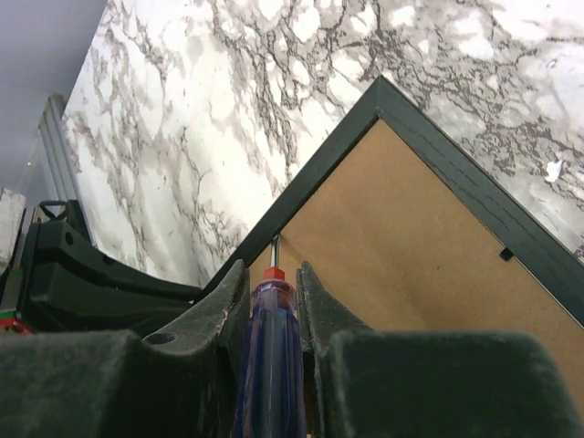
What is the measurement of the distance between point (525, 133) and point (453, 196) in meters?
0.041

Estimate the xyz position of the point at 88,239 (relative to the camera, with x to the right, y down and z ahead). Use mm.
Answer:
(-265, 23, 457)

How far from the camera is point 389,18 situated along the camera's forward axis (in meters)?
0.198

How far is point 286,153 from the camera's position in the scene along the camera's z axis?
246 mm

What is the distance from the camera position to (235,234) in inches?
10.94

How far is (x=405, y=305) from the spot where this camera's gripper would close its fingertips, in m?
0.073

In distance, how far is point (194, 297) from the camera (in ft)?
0.915

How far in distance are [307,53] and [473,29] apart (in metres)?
0.102

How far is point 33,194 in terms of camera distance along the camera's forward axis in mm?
607

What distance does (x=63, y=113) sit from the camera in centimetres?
54.4

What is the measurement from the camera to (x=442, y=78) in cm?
18.0

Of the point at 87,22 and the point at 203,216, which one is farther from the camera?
the point at 87,22

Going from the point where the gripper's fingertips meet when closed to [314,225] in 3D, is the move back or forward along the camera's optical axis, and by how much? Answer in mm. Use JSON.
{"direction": "forward", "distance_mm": 68}

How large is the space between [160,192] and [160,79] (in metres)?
0.112

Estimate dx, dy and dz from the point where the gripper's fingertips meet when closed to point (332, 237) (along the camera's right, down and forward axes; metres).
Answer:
(0.028, -0.010, 0.059)

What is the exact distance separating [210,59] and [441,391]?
0.320m

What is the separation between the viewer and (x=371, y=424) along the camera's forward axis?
30 mm

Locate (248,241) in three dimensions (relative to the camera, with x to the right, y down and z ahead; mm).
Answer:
(-33, 14, 253)

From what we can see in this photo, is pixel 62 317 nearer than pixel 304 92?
Yes

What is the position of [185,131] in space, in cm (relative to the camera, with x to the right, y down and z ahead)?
(-9.8, -8.1, 32.2)

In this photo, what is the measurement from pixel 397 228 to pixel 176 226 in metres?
0.219

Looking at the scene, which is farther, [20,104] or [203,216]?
[20,104]

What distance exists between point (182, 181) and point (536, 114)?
0.885 ft

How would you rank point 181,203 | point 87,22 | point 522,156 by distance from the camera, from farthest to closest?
point 87,22 → point 181,203 → point 522,156

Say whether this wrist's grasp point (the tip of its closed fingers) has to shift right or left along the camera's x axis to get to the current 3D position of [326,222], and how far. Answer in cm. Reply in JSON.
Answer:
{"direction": "right", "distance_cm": 2.4}

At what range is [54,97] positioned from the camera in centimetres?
55.3

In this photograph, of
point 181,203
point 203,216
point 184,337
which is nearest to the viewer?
point 184,337
